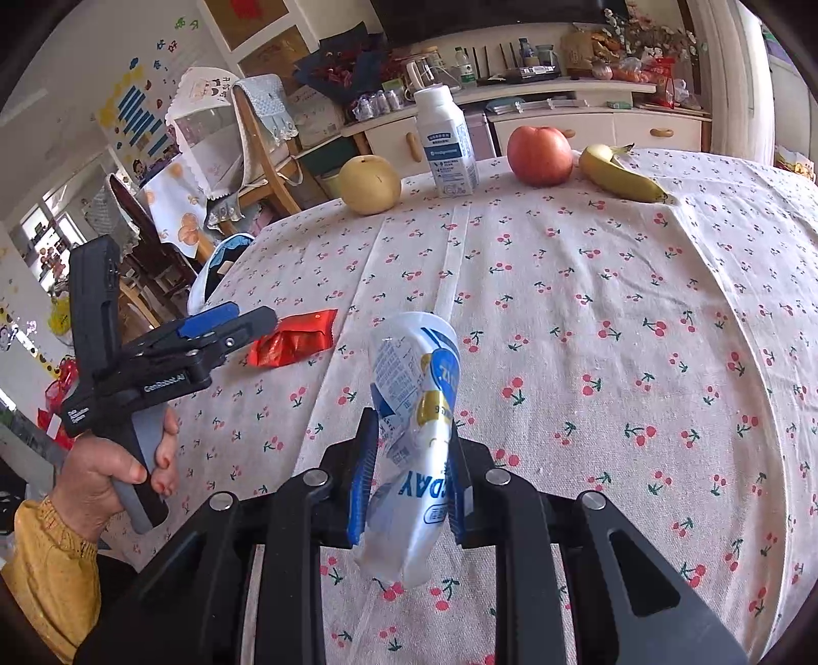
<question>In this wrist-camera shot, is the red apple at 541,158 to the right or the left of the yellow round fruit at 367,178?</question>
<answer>right</answer>
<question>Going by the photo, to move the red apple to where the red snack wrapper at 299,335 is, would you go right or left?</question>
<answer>left</answer>
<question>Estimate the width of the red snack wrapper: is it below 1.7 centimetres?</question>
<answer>nope</answer>
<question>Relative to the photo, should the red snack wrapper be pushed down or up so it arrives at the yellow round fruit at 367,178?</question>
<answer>up</answer>
